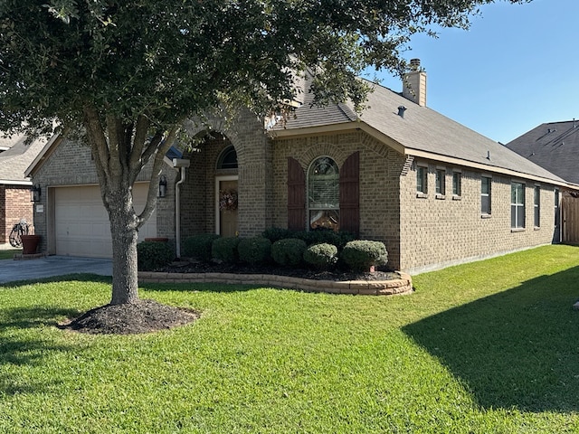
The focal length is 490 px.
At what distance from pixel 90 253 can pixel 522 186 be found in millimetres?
15307

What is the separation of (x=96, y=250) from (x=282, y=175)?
7.27 meters

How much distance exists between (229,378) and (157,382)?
65 centimetres

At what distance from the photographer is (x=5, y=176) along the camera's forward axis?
21.4 m

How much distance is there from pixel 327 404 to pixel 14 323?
16.0 feet

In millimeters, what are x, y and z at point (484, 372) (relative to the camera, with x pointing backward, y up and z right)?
(-4793, -1518, 1907)

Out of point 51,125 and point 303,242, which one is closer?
point 51,125

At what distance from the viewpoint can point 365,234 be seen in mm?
10945

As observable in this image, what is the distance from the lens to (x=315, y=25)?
654 cm

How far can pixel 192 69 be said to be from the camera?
20.2ft

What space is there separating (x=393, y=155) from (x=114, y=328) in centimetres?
677

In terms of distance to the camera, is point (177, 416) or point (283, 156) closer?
point (177, 416)

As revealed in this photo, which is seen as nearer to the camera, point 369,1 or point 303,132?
point 369,1

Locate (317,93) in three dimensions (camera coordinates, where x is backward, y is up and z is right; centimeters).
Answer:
(-820, 207, 46)

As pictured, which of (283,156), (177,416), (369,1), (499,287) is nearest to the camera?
(177,416)

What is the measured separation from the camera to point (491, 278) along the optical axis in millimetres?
11109

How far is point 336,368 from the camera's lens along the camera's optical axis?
487 cm

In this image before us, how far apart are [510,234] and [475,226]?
3.41m

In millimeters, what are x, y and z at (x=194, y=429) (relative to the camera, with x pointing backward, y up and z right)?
(-3596, -1557, -700)

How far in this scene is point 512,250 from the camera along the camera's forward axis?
17031 millimetres

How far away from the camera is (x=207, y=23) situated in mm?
6105

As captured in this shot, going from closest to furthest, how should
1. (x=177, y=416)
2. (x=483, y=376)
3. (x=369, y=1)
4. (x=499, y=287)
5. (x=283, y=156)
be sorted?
(x=177, y=416) < (x=483, y=376) < (x=369, y=1) < (x=499, y=287) < (x=283, y=156)

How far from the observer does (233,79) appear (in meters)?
7.03
